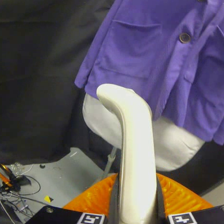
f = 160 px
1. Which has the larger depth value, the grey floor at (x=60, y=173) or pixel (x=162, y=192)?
The grey floor at (x=60, y=173), it's more distant.
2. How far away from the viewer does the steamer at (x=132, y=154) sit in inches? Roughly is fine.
Somewhere near 5 inches.
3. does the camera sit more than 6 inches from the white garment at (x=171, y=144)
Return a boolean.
true
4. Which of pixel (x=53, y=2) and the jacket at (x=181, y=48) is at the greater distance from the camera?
Pixel (x=53, y=2) is the farther one.
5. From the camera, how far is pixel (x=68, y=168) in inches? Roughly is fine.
Pixel (x=68, y=168) sits about 51 inches away.
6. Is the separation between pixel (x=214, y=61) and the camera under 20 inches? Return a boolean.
true
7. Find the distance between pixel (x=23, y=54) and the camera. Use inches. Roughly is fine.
Around 26 inches.
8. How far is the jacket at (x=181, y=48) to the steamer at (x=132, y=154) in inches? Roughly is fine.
Estimated: 9 inches.
